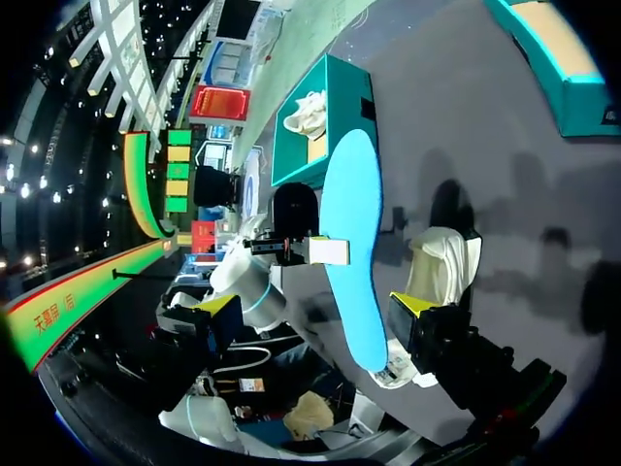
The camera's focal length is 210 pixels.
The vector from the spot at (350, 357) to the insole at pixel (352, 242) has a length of 50.1 cm.
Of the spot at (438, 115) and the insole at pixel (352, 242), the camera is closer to the insole at pixel (352, 242).
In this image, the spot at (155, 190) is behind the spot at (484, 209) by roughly 583.0 cm.
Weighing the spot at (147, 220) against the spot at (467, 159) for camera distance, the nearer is the spot at (467, 159).
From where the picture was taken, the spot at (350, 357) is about 50.1 cm away.
